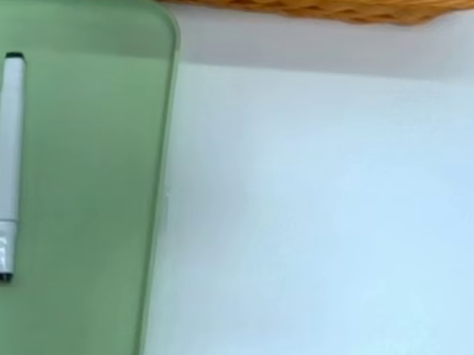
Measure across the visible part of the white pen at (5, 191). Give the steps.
Real span ≈ 15.1 cm
Edges: (1, 282), (13, 52)
Span in the image = √((13 - 1)² + (282 - 52)²) = 230 px
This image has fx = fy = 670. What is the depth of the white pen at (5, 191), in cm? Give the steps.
Distance = focal length · real span / span in the image = 670 · 15.1 / 230 = 44.0 cm
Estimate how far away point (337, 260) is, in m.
0.408
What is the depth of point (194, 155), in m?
0.437
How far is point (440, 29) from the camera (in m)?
0.463
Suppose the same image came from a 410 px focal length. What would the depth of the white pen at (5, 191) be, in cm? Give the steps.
Distance = focal length · real span / span in the image = 410 · 15.1 / 230 = 26.9 cm
